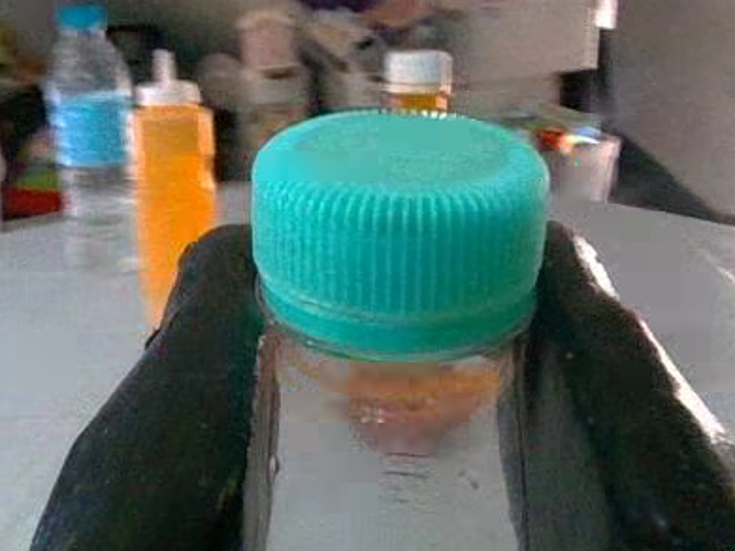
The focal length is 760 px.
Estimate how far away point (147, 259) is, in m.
0.492
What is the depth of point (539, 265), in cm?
7.5
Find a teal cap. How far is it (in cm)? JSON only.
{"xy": [400, 227], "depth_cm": 6.4}
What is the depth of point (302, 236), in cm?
6.8
